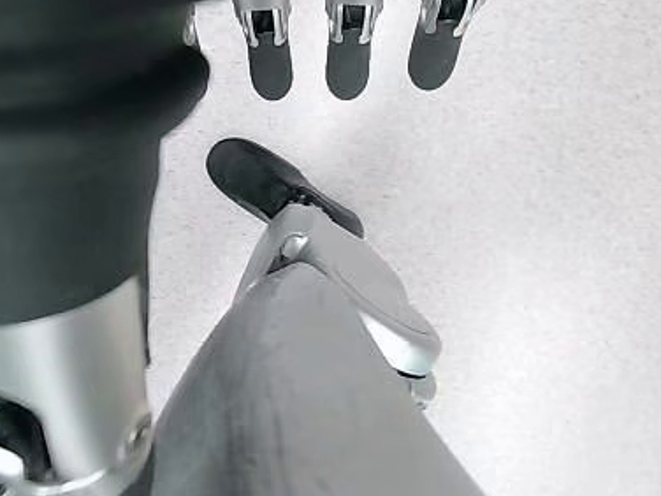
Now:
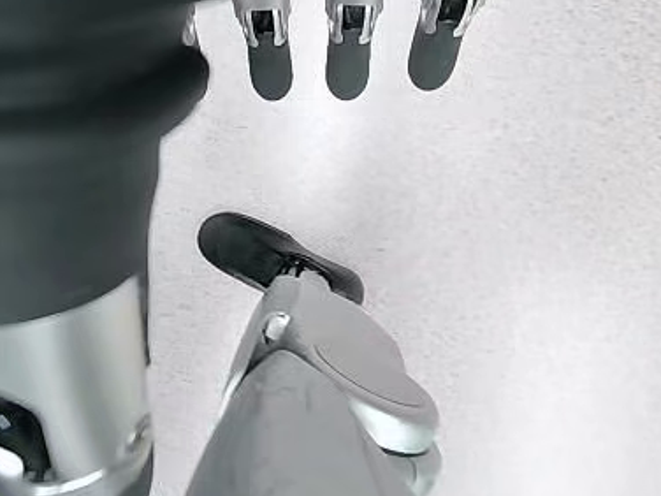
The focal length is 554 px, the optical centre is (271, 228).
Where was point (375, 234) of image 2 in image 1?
[385, 181]
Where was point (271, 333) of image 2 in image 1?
[287, 251]
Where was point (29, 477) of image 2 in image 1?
on the gripper
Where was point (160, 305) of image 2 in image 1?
[166, 223]
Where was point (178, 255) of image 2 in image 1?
[186, 176]
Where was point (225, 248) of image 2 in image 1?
[233, 174]
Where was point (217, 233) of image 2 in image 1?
[226, 157]
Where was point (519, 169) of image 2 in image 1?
[538, 135]
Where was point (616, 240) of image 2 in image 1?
[618, 217]
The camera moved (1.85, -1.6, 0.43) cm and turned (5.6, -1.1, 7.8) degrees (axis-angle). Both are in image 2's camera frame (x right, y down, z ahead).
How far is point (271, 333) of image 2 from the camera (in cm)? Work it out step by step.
Same point in image 1: (287, 251)
Lens distortion: small
Without the rotation = (287, 251) rotated by (-5.6, 1.1, -7.8) degrees = (305, 302)
Parallax in x = 305 - 271 = 34 px
Pixels from centre = 305 - 271 = 34 px
Depth = (focal length × move right - pixels from centre × move ahead) / parallax = (554 × 1.85 - 34 × 0.43) / 34 = (1024.9 - 14.62) / 34 = 1010.28 / 34 = 29.7 cm
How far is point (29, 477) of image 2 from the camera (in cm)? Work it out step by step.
Same point in image 1: it moves with the camera, so can't triangulate
Estimated depth ≈ 9.6 cm
